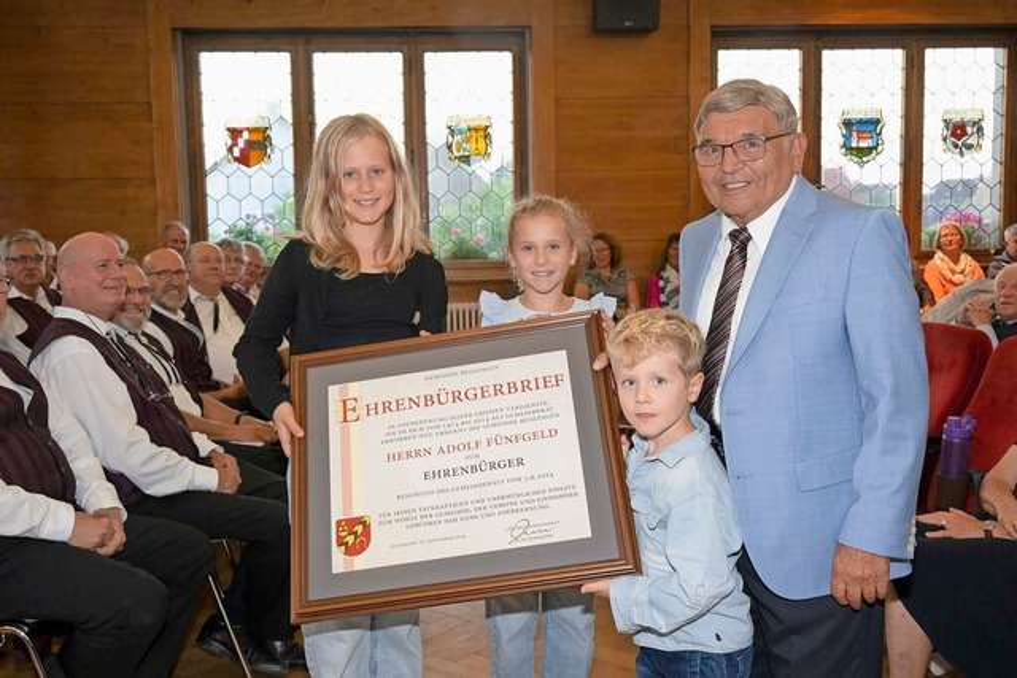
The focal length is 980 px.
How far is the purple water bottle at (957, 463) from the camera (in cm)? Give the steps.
Endpoints: (957, 416), (952, 508)
Physical size ≈ 28.9 cm
Apparent size = √((957 − 952)² + (508 − 416)²) = 92 px
Distance = focal length × physical size ÷ apparent size = 980 × 28.9 ÷ 92 = 307.8 cm
